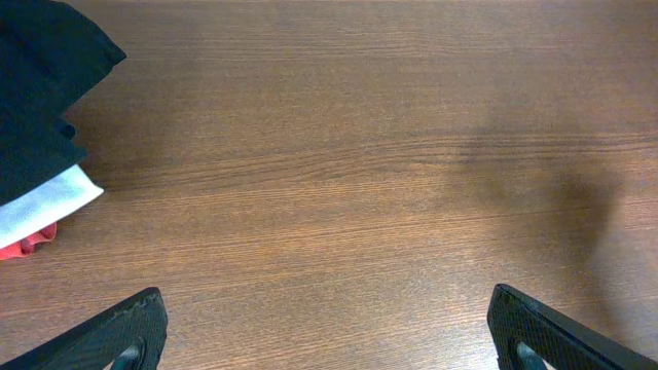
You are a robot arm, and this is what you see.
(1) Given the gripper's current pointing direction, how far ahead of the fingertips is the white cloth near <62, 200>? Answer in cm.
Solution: ~19.8 centimetres
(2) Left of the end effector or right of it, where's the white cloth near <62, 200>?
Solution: left
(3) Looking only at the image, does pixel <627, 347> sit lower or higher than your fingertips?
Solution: lower
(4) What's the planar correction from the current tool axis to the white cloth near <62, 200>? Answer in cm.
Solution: left: 24.9 centimetres / down: 7.6 centimetres
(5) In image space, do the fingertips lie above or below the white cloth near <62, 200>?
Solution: below
